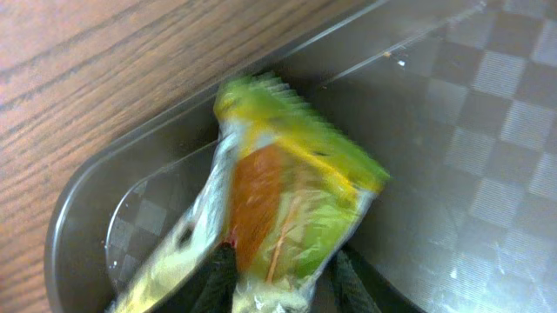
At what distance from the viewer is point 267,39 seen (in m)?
0.110

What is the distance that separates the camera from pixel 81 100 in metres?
0.131

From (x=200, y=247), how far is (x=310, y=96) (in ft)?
0.206

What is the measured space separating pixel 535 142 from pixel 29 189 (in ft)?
0.677

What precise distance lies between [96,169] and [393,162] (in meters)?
0.107

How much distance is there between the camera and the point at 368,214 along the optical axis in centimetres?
9.7

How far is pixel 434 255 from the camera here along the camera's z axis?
0.301ft

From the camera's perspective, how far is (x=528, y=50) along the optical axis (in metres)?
0.085

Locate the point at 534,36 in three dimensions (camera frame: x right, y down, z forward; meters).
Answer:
(0.076, -0.036, 0.084)

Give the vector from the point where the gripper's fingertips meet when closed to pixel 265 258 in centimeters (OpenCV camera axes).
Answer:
(-0.4, -0.4, -1.3)

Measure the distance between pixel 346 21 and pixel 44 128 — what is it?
145mm

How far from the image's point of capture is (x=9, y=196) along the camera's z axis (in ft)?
0.451

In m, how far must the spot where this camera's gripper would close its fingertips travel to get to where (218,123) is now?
0.052

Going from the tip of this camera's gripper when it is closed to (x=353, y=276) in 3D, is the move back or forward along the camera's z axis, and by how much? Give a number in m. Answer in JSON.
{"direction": "back", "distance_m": 0.024}

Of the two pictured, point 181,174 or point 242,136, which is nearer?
point 242,136

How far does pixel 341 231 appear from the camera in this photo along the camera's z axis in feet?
0.267

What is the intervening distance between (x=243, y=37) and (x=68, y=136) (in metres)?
0.096

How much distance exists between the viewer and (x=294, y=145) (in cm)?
8.2

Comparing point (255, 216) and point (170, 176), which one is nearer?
point (255, 216)

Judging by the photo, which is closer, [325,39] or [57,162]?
[325,39]

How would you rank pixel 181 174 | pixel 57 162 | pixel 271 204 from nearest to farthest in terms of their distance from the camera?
pixel 271 204 < pixel 181 174 < pixel 57 162

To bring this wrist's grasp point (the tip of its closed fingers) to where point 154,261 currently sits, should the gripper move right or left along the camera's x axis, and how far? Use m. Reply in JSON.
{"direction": "left", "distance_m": 0.047}

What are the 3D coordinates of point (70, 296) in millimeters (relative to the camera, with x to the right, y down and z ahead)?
(-83, 56, 111)

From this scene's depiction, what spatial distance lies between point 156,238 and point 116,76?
0.246 ft

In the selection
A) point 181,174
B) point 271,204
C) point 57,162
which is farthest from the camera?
point 57,162

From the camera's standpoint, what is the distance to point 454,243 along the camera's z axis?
0.091 metres

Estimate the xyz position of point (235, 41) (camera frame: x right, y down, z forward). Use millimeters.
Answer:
(-18, -47, 114)
